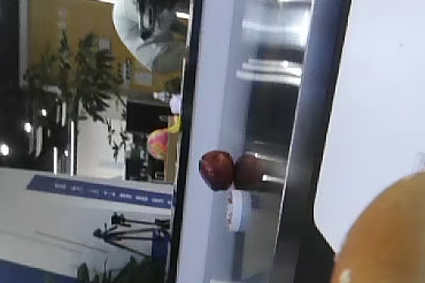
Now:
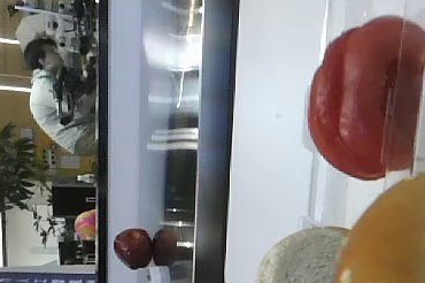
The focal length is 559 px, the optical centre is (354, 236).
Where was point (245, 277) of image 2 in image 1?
[339, 209]
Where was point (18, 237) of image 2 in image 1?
[89, 148]
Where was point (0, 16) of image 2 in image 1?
out of view
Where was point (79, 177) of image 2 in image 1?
[155, 95]
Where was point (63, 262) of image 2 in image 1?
[129, 178]
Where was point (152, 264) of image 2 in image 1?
[232, 187]
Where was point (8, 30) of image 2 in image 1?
out of view
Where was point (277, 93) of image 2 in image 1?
[402, 23]
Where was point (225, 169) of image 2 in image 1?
[326, 100]
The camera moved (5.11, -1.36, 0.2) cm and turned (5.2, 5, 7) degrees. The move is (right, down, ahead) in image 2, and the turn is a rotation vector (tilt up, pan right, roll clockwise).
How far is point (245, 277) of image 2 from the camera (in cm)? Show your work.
Same point in image 1: (339, 209)
Lens distortion: small
Corrected for the turn = (339, 209) rotated by (-5.2, -5, -7) degrees = (290, 265)
Disparity in x = 290 - 245 = 45 px
Pixels from centre = 290 - 354 = -64 px
Depth = (focal length × move right - pixels from centre × move ahead) / disparity = (559 × 5.11 - (-64) × 0.2) / 45 = (2856.49 - (-12.8)) / 45 = 2869.29 / 45 = 63.8 cm
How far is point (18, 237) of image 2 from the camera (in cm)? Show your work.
Same point in image 1: (89, 148)
Lens distortion: too large to triangulate
Estimated depth ≈ 476.6 cm
